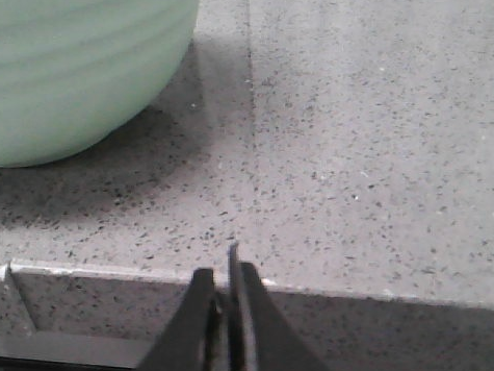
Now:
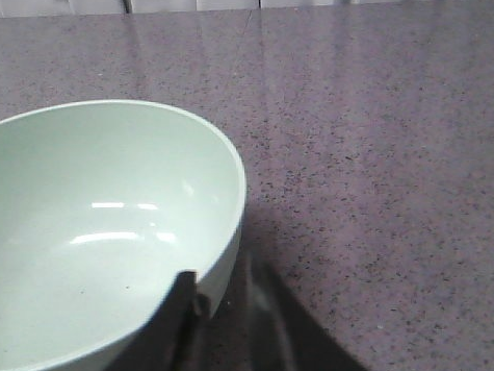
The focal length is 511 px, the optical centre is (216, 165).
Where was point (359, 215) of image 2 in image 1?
[343, 40]
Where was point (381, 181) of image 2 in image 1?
[367, 17]
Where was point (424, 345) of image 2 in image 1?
[413, 127]
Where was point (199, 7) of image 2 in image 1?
out of view
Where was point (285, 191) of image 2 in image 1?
[263, 27]
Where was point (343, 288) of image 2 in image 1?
[323, 90]
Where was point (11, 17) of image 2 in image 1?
out of view
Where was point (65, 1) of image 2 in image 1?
out of view
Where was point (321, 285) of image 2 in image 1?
[299, 89]
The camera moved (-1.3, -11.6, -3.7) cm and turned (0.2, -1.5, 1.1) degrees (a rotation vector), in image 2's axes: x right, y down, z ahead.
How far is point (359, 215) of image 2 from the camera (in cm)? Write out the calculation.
Match in image 1: (343, 40)
Lens distortion: small
With the camera's turn undone = (343, 40) rotated by (-0.2, 1.5, -1.1) degrees = (355, 38)
Shift in y = 38 - 215 = -177 px
Pixels from centre = 38 - 165 = -127 px
Depth = (focal length * move down - pixels from centre * move ahead) / shift = (511 * (-11.6) - (-127) * (-3.7)) / (-177) = (-5927.6 - 469.9) / (-177) = -6397.5 / (-177) = 36.1 cm
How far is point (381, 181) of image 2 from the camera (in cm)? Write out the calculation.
Match in image 1: (367, 17)
Lens distortion: small
With the camera's turn undone = (367, 17) rotated by (-0.2, 1.5, -1.1) degrees = (379, 15)
Shift in y = 15 - 181 = -166 px
Pixels from centre = 15 - 165 = -150 px
Depth = (focal length * move down - pixels from centre * move ahead) / shift = (511 * (-11.6) - (-150) * (-3.7)) / (-166) = (-5927.6 - 555) / (-166) = -6482.6 / (-166) = 39.1 cm
